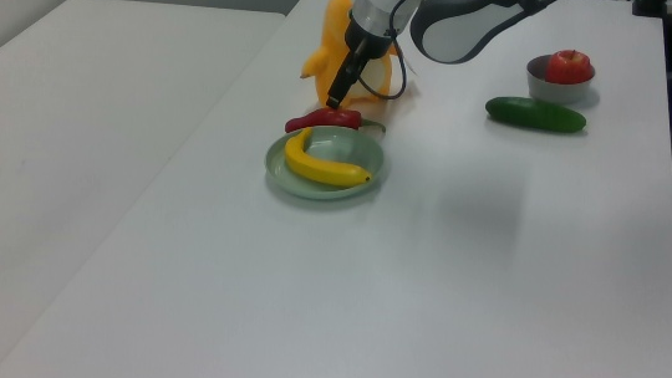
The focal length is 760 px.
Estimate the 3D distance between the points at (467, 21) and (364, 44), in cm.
21.5
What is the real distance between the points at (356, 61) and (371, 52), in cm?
3.0
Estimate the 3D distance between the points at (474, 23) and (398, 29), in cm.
17.2
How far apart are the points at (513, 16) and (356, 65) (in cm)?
28.8
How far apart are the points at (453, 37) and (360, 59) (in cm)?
21.7
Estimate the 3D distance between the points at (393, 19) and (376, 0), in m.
0.039
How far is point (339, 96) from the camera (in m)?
1.215
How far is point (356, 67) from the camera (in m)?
1.200
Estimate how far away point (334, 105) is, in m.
1.255
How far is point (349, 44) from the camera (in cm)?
118.7
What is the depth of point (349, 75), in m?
1.182
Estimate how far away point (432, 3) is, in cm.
100.9
